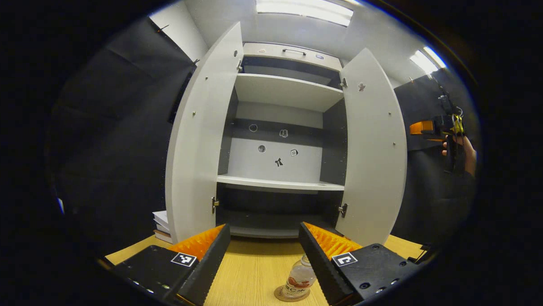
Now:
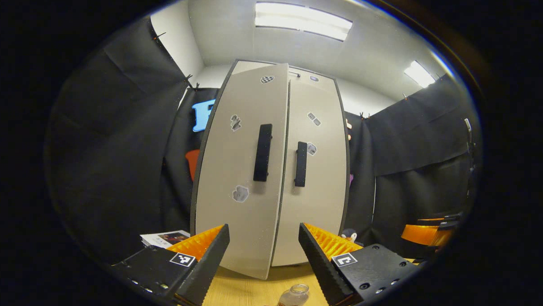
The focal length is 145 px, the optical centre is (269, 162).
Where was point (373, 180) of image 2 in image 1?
hidden
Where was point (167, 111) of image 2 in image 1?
[177, 92]
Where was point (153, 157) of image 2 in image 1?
[165, 138]
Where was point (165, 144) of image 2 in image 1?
hidden
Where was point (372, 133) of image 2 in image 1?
hidden
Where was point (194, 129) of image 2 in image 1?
hidden
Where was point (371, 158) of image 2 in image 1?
hidden
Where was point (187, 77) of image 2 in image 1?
[194, 62]
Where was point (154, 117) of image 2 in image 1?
[164, 99]
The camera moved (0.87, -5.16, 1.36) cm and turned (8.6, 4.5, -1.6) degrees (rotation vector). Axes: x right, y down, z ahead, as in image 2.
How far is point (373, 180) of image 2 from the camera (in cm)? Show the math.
In image 1: hidden, so can't triangulate
Depth: about 91.1 cm
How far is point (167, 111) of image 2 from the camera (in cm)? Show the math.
In image 1: (177, 92)
Lens distortion: too large to triangulate
Depth: about 79.5 cm
